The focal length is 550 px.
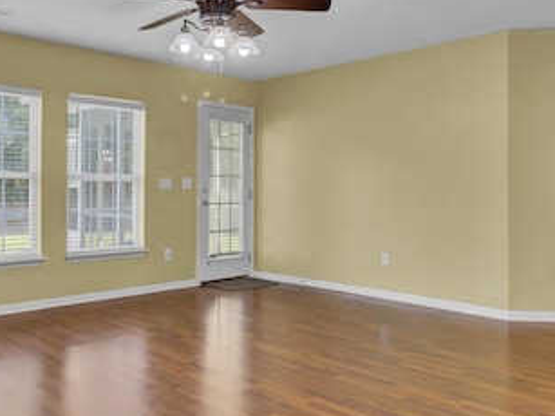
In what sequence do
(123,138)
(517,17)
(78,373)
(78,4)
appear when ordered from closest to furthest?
(78,373)
(78,4)
(517,17)
(123,138)

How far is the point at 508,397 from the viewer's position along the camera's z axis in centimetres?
329

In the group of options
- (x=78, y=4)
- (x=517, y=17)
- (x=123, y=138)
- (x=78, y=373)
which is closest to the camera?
(x=78, y=373)

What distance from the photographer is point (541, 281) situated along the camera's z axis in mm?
5156

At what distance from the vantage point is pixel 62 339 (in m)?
3.89

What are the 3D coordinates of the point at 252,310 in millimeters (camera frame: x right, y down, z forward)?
(-264, 950, 5147)

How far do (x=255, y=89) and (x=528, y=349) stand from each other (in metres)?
4.15

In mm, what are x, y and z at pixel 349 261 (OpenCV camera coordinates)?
(733, 571, 6140)

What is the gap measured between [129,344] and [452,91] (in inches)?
145

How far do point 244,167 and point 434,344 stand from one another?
3375mm

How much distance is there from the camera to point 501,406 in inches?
124

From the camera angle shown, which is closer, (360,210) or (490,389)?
(490,389)

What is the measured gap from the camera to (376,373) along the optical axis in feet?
11.7

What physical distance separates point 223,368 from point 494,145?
3198mm

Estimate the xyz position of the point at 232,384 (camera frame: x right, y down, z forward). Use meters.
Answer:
(-0.28, 1.02, 3.19)

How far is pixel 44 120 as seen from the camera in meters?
4.67

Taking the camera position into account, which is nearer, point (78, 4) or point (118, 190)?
point (78, 4)

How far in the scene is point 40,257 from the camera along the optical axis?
4697mm

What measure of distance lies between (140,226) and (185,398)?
9.82 ft

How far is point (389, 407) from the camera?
9.90 ft

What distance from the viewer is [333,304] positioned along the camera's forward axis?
18.1ft

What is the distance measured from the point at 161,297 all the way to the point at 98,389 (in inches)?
102
